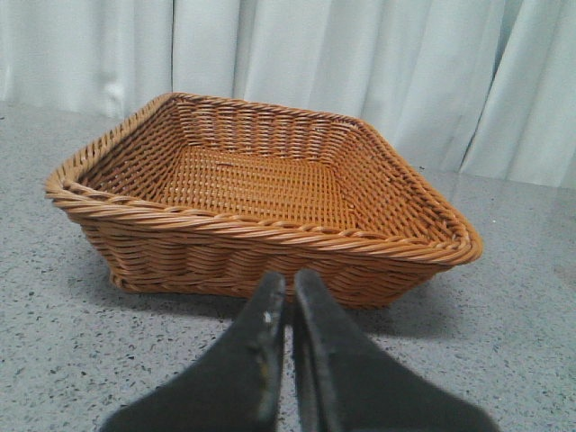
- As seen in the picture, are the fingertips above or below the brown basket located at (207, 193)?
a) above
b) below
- b
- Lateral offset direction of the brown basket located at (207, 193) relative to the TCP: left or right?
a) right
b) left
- b
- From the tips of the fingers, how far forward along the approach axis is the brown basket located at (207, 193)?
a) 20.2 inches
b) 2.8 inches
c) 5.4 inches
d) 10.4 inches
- d
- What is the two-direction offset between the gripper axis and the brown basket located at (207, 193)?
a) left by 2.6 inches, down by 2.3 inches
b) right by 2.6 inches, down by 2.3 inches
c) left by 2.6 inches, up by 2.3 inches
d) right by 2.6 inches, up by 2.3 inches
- a
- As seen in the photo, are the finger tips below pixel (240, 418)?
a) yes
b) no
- b
